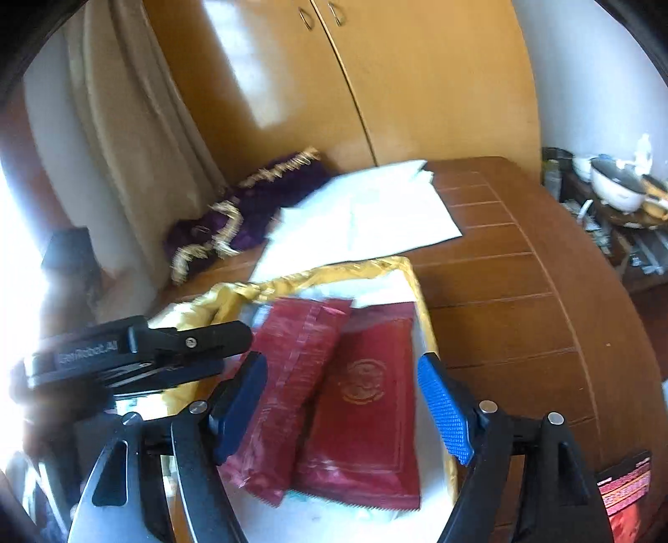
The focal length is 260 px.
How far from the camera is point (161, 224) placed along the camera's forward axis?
0.43 meters

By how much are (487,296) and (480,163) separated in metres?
0.38

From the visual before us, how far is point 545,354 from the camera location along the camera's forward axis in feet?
0.49

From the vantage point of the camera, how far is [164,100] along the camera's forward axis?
1.254 feet

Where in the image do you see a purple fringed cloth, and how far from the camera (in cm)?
(251, 209), 45.7 cm

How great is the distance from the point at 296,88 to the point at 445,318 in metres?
0.55

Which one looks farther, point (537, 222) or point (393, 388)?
point (537, 222)

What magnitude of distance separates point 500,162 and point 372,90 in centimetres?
30.5

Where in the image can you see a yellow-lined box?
(422,293)

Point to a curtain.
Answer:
(125,125)

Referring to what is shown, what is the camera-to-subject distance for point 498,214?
0.961ft

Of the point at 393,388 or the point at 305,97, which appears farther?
the point at 305,97

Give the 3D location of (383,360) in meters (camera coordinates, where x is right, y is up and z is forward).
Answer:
(0.030, -0.052, 0.173)

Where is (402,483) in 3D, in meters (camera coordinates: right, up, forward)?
(0.033, -0.106, 0.105)

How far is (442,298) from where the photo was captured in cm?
22.8

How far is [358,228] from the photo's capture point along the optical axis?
0.36m

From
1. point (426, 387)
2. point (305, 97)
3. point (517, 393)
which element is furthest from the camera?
point (305, 97)

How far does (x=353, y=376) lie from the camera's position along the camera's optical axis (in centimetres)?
16.6

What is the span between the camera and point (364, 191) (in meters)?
0.46

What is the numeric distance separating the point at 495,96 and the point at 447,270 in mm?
469

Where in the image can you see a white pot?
(614, 188)
